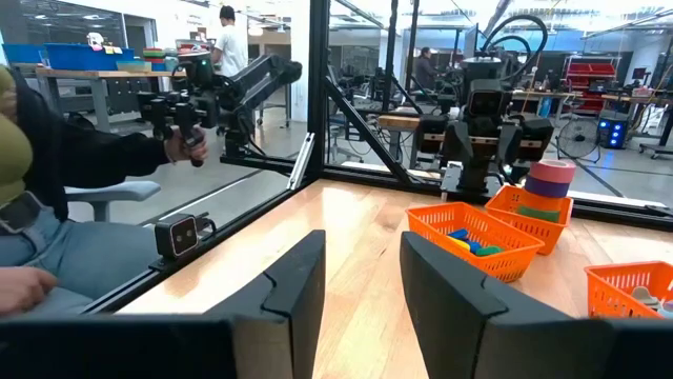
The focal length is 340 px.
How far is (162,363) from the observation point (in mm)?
34

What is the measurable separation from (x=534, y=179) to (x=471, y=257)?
204 mm

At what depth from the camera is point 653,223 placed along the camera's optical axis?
0.61 meters

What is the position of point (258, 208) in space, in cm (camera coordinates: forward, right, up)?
(61.8, -14.2, -3.3)

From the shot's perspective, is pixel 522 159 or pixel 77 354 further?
pixel 522 159

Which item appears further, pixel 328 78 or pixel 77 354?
pixel 328 78

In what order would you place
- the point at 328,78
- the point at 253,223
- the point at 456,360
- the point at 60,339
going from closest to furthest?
the point at 60,339, the point at 456,360, the point at 253,223, the point at 328,78

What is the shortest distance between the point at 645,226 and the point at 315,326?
2.535 feet

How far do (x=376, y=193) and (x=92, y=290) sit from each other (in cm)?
52.3

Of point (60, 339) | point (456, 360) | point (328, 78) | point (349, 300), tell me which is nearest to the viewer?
point (60, 339)

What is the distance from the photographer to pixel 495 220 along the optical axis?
49.4 centimetres

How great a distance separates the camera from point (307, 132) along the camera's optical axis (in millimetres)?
809

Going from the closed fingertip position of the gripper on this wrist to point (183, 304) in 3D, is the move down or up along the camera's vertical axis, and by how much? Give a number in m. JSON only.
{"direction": "down", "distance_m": 0.105}

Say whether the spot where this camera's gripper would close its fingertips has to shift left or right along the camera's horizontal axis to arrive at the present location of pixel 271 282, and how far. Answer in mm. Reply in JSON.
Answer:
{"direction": "left", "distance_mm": 24}

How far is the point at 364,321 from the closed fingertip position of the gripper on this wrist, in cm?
27.1

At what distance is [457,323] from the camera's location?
0.07 meters

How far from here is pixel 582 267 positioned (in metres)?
0.47

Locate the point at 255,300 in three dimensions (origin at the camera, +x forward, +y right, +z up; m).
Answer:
(0.062, -0.015, -0.020)

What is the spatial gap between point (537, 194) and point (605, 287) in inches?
7.15

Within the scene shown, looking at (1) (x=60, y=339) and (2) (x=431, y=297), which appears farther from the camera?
(2) (x=431, y=297)

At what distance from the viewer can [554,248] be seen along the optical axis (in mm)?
522

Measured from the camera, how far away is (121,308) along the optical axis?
364 mm

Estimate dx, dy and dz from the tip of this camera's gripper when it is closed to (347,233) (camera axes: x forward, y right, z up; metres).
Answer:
(0.444, 0.007, -0.050)

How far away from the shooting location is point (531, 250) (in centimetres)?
41.9

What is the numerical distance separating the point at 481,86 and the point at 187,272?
49.8cm

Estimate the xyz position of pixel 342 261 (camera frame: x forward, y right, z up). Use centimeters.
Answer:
(46.8, 0.8, -9.7)

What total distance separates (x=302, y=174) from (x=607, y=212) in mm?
602
